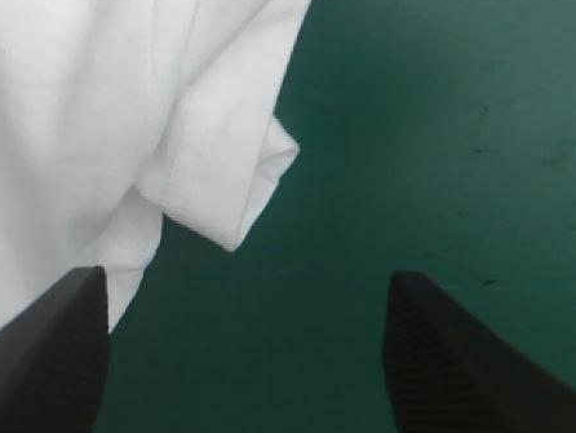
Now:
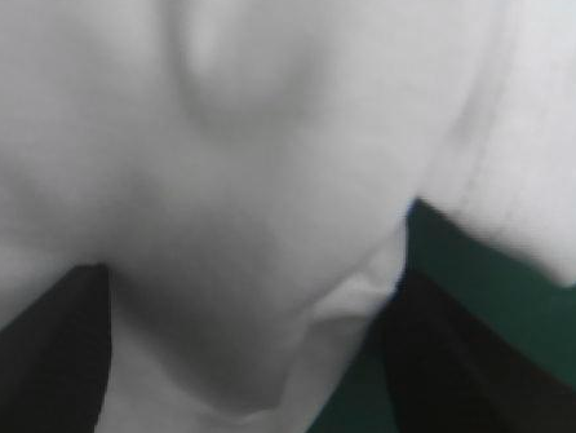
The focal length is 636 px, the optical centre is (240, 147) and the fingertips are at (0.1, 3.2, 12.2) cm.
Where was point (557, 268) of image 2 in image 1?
[218, 240]
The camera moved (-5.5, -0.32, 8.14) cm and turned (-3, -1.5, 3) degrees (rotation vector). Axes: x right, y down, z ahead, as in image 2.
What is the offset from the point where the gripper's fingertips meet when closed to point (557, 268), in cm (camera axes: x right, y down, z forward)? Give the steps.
In image 1: (218, 240)
Lens distortion: small
With the camera's turn undone = (218, 240) rotated by (3, 1.5, -3) degrees = (239, 207)
Disparity in x = 239 - 557 = -318 px
Pixels from centre = 239 - 240 = -1 px
Depth = (focal length · move right - pixels from centre · move ahead) / disparity = (636 · (-5.5) - (-1) · 8.14) / (-318) = (-3498 - (-8.14)) / (-318) = -3489.86 / (-318) = 11.0 cm
Right of the camera = (x - centre x) · depth / focal length = (557 - 240) · 11.0 / 636 = 5.5 cm
Down from the camera = (y - centre y) · depth / focal length = (268 - 147) · 11.0 / 636 = 2.1 cm
From the fingertips = (right, down, depth) - fingertips = (5.5, 2.1, 11.0) - (0.1, 3.2, 12.2) = (5.4, -1.1, -1.2) cm
Between the fingers? no
